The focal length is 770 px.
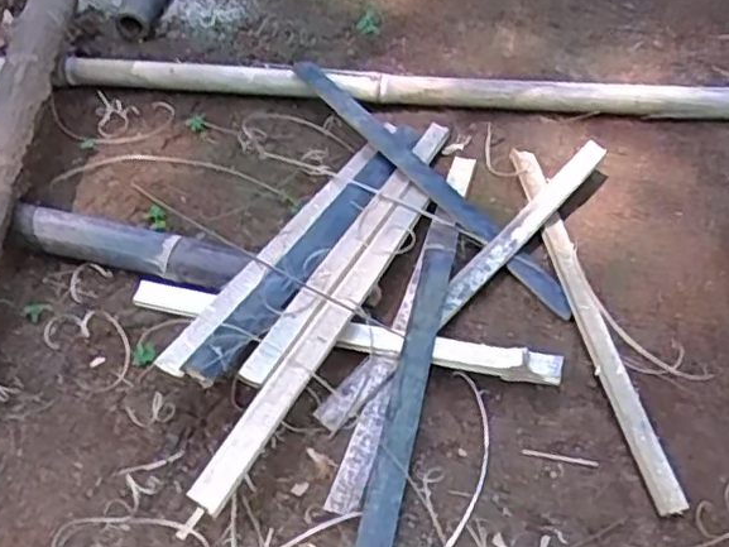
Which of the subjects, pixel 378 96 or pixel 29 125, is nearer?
pixel 29 125

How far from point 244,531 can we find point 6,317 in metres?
0.326

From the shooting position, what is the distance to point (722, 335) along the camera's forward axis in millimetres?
766

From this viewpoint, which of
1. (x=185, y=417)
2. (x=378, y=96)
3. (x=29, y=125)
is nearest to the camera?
(x=185, y=417)

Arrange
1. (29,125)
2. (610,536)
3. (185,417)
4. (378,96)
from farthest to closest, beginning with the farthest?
(378,96) → (29,125) → (185,417) → (610,536)

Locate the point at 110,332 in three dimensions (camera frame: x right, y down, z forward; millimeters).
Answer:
(-248, 58, 771)

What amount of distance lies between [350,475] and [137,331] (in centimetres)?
26.4

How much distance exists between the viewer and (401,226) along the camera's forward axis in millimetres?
811

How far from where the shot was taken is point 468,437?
695mm

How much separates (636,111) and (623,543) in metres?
0.542

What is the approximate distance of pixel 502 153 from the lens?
2.983ft

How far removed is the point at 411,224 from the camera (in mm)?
814

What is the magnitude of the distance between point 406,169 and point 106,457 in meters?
0.428

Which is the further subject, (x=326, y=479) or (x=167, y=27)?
(x=167, y=27)

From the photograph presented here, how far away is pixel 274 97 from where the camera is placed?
95.5cm

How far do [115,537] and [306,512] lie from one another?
154 mm

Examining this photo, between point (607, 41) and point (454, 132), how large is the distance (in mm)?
275

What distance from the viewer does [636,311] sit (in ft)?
2.572

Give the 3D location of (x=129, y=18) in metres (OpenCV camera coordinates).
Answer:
(-0.299, -0.326, 0.995)

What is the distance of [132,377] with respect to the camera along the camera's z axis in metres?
0.747

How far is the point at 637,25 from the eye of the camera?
1045 millimetres

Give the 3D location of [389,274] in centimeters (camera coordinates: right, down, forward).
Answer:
(2.7, 0.1, 81.8)

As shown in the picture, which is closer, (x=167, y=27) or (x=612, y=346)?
(x=612, y=346)
